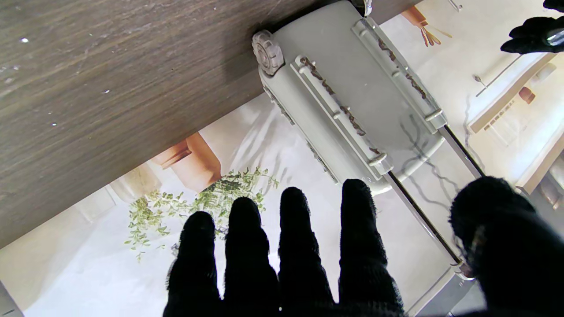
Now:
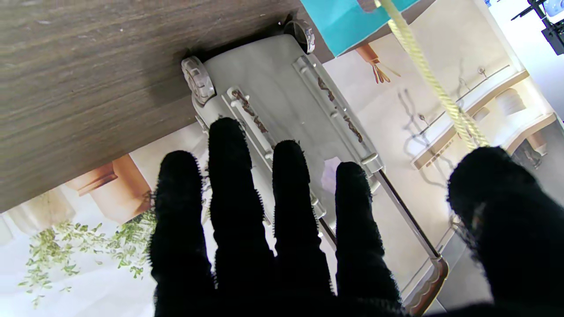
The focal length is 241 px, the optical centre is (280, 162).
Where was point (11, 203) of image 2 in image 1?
[111, 177]
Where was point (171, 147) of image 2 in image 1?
[233, 124]
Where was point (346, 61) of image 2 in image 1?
[393, 26]
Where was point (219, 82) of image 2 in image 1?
[287, 51]
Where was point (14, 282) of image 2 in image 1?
[121, 241]
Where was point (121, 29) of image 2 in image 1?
[214, 8]
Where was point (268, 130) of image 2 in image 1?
[335, 92]
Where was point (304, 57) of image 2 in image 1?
[363, 20]
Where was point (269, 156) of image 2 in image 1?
[338, 116]
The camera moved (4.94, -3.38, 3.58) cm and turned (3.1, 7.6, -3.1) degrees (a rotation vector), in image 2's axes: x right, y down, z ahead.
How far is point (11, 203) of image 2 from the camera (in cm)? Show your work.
In image 1: (111, 177)
Lens distortion: too large to triangulate
Depth ≈ 37.2 cm
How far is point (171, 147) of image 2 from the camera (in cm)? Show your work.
In image 1: (233, 124)
Lens distortion: small
Corrected for the turn = (233, 124) rotated by (-3.1, -7.6, 3.1) degrees = (201, 133)
Disparity in x = 201 − 171 = 30 px
Pixels from centre = 201 − 280 = -79 px
Depth = (focal length × move right − pixels from centre × move ahead) ÷ disparity = (241 × 4.94 − (-79) × 3.58) ÷ 30 = (1190.54 − (-282.82)) ÷ 30 = 1473.36 ÷ 30 = 49.1 cm
